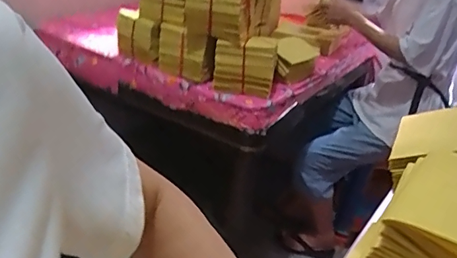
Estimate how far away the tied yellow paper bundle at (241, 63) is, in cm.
131.9
